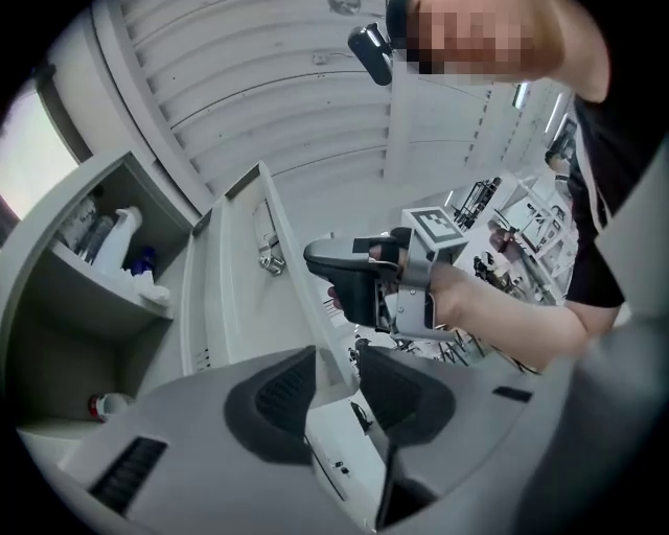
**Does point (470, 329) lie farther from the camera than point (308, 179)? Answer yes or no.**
no

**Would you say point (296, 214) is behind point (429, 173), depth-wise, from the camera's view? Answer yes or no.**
no

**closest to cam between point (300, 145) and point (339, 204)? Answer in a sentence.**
Point (300, 145) is nearer the lens.

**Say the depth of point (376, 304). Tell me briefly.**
Roughly 0.19m.

